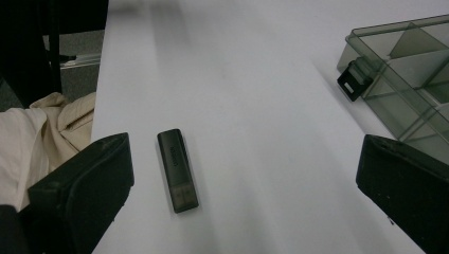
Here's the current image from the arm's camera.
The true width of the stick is 1.7 cm.
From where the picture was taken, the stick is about 16.0 cm away.
